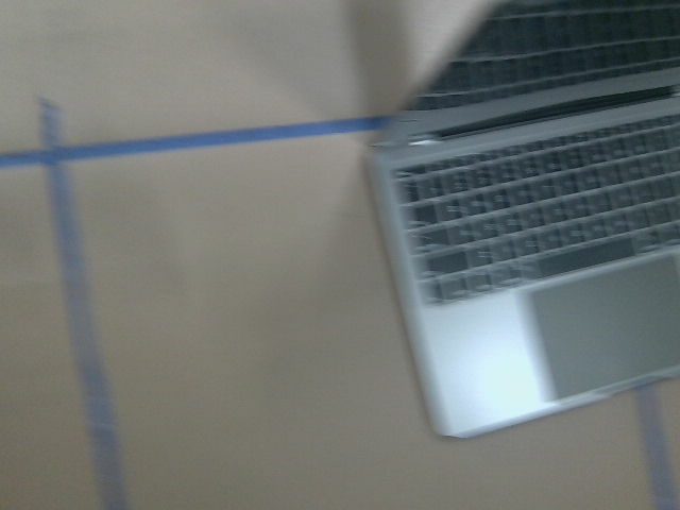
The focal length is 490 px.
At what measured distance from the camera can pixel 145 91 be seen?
1.121 feet

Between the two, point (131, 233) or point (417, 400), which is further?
point (417, 400)

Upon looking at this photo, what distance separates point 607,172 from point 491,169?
0.095 metres

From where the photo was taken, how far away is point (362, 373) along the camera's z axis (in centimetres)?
35.5

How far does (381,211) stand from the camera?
359 mm

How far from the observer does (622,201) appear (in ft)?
1.258

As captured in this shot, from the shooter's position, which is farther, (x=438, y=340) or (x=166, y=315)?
(x=438, y=340)

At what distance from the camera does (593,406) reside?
37.7 centimetres

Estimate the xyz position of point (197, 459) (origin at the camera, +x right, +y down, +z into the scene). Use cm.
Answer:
(-9.8, 13.8, 33.9)

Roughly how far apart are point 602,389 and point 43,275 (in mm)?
411

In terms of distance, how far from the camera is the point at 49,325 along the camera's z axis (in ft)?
1.078

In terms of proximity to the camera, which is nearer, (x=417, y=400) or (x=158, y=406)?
(x=158, y=406)

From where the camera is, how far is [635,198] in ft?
1.263

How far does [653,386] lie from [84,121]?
0.463 m

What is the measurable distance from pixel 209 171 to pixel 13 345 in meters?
0.174

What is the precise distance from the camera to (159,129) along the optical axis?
342 millimetres

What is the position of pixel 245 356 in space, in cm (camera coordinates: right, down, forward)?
(-6.6, 6.9, 34.5)

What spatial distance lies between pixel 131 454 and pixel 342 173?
0.794 ft

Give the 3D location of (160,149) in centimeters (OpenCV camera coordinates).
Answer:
(-12.4, -7.5, 34.1)

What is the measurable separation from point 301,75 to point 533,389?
28.7 centimetres

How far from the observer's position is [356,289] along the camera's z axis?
14.05 inches
